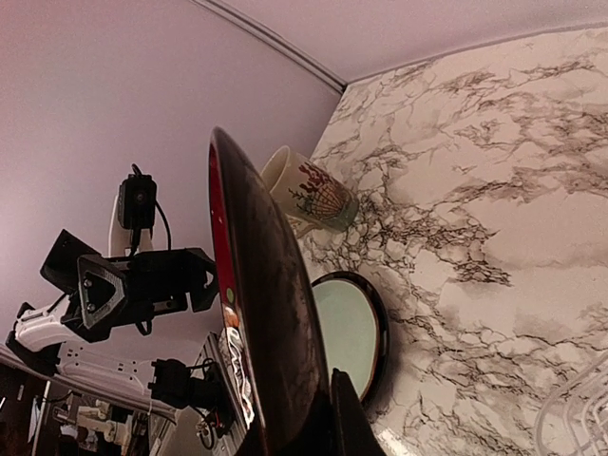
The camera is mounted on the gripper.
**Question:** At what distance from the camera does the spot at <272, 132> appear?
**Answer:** 0.771 m

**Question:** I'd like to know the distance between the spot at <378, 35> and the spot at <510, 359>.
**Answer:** 0.569 m

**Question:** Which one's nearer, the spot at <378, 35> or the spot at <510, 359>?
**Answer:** the spot at <510, 359>

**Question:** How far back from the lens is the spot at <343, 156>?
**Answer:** 0.608 m

